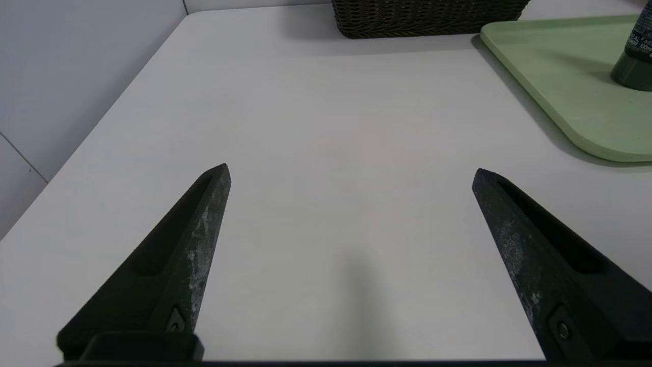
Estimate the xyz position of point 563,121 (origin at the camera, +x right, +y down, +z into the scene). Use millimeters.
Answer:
(199, -54, 271)

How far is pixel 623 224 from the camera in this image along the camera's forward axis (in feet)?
0.68

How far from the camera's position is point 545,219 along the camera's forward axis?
0.09 meters

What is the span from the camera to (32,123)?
27.2 centimetres

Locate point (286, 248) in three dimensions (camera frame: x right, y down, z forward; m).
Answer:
(-0.025, 0.040, 0.209)

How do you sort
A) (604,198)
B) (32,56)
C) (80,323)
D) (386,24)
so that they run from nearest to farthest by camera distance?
(80,323) → (604,198) → (32,56) → (386,24)

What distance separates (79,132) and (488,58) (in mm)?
448

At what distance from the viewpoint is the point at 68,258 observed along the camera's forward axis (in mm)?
212

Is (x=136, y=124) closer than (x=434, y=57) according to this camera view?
Yes

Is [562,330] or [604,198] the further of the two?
[604,198]

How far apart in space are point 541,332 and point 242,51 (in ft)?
1.44

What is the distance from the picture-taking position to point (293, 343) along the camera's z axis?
168 millimetres

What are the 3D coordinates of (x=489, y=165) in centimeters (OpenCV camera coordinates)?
(12.7, -1.6, 25.3)

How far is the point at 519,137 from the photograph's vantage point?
275 millimetres

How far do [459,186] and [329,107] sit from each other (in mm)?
147

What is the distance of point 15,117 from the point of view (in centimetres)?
25.8

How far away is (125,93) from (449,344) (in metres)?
0.40

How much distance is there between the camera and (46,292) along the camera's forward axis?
0.20 metres

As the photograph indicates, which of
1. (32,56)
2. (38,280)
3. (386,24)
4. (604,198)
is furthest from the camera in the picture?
(386,24)

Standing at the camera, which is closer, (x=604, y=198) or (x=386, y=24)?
(x=604, y=198)

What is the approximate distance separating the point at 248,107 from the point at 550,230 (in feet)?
0.96

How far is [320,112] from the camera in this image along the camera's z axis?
0.32 metres

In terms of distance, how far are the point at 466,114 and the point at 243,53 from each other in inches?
11.28
